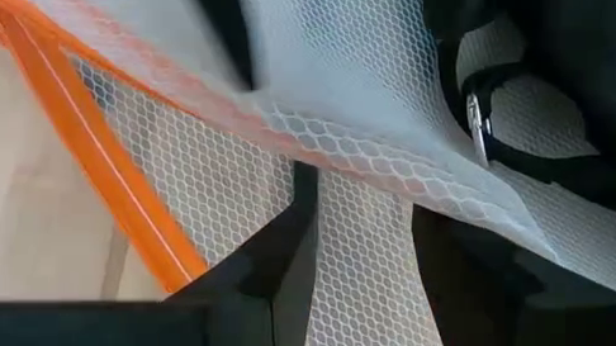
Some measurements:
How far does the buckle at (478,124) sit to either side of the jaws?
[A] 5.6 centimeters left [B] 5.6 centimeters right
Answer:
[B] 5.6 centimeters right
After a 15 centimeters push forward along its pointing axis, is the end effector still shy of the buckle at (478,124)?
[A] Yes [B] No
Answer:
[B] No
